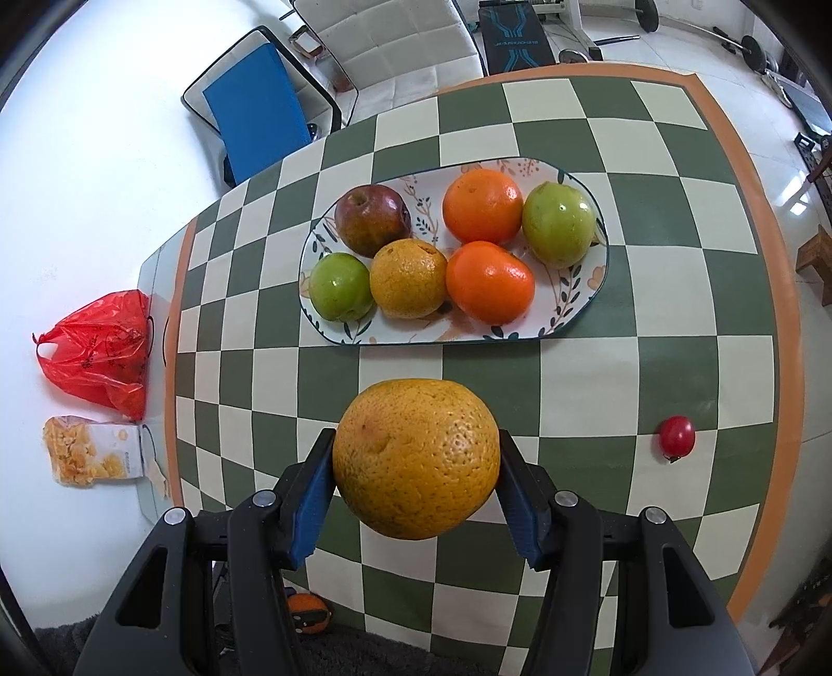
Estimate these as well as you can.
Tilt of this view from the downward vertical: 24°
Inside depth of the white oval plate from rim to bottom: 0.022 m
